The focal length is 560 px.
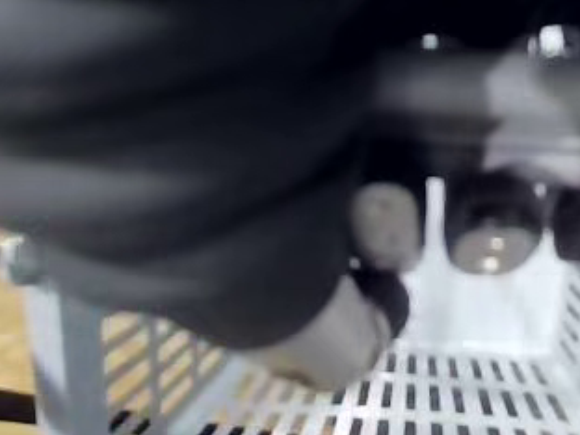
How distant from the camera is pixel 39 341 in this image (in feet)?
0.775

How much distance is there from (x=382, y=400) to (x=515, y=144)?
292mm

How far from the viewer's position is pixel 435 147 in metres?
0.074

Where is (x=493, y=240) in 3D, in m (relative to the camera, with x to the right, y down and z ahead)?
(0.033, 0.004, 0.088)

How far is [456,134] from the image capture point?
0.068 m

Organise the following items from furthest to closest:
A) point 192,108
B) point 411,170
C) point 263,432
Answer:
1. point 263,432
2. point 411,170
3. point 192,108

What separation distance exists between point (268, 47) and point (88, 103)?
0.052 feet

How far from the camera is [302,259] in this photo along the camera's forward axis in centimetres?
7.0

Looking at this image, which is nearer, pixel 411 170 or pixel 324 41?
pixel 324 41

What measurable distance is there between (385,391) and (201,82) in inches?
12.67

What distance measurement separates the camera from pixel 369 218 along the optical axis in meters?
0.084

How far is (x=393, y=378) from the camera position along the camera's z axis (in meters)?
0.356

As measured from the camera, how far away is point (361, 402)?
332 mm

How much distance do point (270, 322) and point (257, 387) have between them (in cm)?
27.7

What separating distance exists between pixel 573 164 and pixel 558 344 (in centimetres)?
36.3

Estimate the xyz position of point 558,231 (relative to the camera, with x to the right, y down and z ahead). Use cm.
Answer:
(4.9, 0.2, 9.7)

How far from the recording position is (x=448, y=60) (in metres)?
0.065

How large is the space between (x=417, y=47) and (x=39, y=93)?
0.041 metres

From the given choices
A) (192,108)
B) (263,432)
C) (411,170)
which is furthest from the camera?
(263,432)

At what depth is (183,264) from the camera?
0.209 feet

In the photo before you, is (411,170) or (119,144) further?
(411,170)

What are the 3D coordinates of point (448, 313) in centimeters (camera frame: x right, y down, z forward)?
(12.2, 7.4, 41.6)
